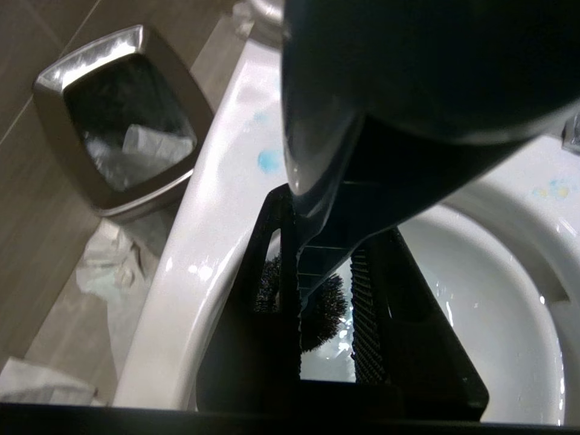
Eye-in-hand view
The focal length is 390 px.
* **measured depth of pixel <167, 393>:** 25.2 cm.
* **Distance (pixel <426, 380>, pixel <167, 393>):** 22.7 cm.
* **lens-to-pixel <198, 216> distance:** 28.5 cm.
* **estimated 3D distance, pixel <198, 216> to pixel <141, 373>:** 11.3 cm.
